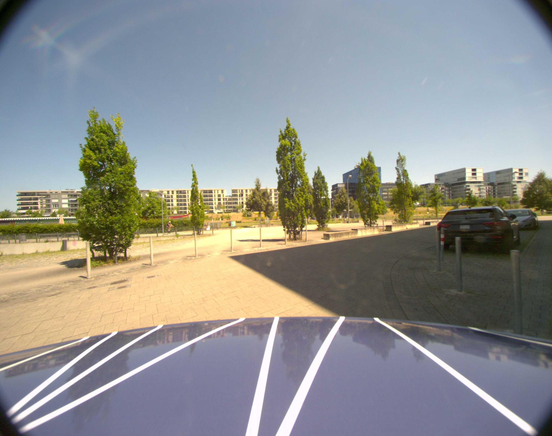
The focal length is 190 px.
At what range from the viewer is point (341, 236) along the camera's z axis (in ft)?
41.0

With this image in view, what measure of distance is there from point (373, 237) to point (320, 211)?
701 cm

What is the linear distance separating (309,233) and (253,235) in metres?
5.89

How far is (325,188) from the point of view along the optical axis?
20676 millimetres

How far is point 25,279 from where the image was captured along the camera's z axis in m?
5.82

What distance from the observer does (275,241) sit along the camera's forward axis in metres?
13.0

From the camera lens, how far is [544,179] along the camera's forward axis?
3715 centimetres

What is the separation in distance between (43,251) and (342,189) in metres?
44.0

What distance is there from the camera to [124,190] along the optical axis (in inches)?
270

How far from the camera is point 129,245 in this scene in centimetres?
720

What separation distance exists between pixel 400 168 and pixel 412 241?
1427cm

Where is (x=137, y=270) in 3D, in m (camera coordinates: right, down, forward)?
(-4.58, 1.66, 6.38)

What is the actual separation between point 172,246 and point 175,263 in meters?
6.03

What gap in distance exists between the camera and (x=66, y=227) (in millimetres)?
28605

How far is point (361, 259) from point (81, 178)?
10.4 meters

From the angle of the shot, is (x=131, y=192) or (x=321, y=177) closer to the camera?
(x=131, y=192)

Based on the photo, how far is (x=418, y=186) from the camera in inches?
1295

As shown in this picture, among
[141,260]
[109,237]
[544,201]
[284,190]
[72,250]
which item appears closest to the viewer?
[109,237]

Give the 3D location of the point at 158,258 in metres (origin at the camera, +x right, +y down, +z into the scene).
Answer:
(-5.02, 1.64, 8.23)

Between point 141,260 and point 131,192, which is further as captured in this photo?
point 141,260

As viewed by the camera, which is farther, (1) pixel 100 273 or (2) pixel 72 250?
(2) pixel 72 250

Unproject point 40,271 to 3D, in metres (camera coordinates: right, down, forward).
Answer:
(-8.51, 1.83, 6.97)

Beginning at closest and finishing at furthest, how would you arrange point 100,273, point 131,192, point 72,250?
point 100,273, point 131,192, point 72,250
